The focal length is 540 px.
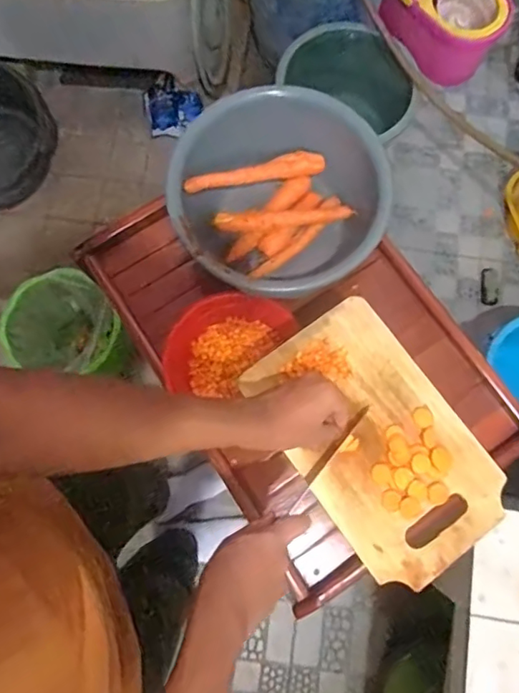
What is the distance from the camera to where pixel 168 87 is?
4.914 ft

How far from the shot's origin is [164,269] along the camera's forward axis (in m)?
0.867

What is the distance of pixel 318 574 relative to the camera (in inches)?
30.61

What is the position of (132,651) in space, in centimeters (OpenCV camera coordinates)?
(-11.2, 27.5, 51.6)

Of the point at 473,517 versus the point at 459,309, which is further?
the point at 459,309

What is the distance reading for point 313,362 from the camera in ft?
2.021

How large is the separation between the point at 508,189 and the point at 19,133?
1355 mm

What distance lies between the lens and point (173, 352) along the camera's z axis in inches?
32.10

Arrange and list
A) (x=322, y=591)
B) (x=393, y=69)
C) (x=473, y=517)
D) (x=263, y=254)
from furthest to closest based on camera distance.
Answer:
1. (x=393, y=69)
2. (x=263, y=254)
3. (x=322, y=591)
4. (x=473, y=517)

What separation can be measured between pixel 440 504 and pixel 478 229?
3.694 feet

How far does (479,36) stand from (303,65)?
0.538 m

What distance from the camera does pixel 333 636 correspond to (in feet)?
4.334

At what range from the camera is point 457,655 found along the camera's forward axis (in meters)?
0.716

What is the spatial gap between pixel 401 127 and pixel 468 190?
1.293ft

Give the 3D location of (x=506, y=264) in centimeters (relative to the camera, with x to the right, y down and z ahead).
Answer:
(70.4, -23.6, 146.3)

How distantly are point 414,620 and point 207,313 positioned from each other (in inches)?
37.13

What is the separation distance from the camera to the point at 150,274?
34.06 inches

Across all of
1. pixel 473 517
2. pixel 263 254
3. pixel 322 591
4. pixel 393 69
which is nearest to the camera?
pixel 473 517

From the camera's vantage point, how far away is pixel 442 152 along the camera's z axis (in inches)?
60.85

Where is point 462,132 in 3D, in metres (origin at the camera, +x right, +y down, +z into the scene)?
(0.624, -0.655, 1.556)

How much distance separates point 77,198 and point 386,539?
128.3 cm

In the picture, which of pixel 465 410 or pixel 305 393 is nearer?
pixel 305 393

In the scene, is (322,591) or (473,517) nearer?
(473,517)
